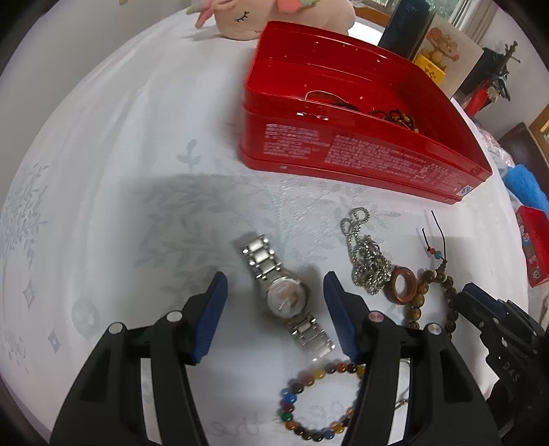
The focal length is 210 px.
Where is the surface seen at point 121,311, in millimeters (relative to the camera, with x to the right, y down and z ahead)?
(-103, 58, 105)

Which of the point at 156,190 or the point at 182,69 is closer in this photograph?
the point at 156,190

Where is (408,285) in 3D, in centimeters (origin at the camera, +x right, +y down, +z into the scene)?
(10.3, 4.7, 13.6)

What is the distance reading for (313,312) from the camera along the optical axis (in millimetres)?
123

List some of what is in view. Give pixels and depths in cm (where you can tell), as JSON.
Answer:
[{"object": "wooden ring", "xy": [401, 301]}, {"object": "blue cloth", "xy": [525, 185]}, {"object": "coloured bead bracelet", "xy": [286, 399]}, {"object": "silver wristwatch", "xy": [284, 294], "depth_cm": 11.4}, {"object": "silver chain", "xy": [369, 264]}, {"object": "open red tin", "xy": [343, 151], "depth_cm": 13.2}]

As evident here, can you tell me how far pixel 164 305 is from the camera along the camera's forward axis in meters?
0.11

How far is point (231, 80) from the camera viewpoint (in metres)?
0.20

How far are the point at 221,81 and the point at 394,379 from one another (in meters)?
0.29

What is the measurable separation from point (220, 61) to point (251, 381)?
353mm

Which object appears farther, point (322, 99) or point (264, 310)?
point (322, 99)

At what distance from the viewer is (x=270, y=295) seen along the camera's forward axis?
0.369 feet

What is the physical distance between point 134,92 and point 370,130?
0.910 feet

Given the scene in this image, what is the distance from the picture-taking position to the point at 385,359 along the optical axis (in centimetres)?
5.2

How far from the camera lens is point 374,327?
0.07 metres

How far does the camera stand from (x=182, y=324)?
0.07 m

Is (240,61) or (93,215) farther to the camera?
(240,61)

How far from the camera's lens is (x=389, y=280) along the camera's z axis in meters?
0.13

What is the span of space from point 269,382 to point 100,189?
19.7cm
